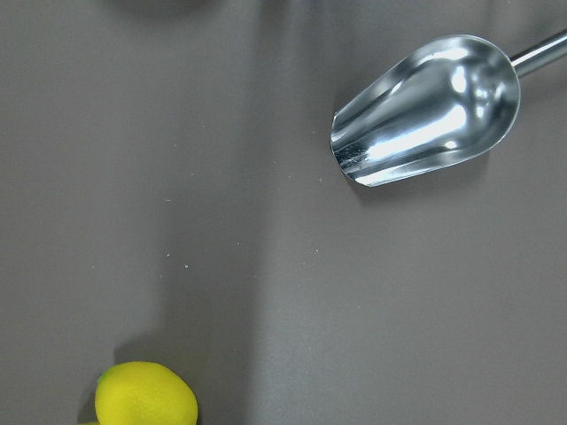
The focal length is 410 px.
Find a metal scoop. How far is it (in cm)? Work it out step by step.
Location: (426, 110)
Endpoints: (432, 41), (471, 157)
Span in pixels = √((471 − 432)² + (157 − 41)²) = 122 px
Actual span ≈ 9.7 cm
Depth = focal length × actual span / span in pixels = 410 × 9.7 / 122 = 32.6 cm
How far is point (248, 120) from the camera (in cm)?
36.5
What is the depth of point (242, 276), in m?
0.366
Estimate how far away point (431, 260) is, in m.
0.356
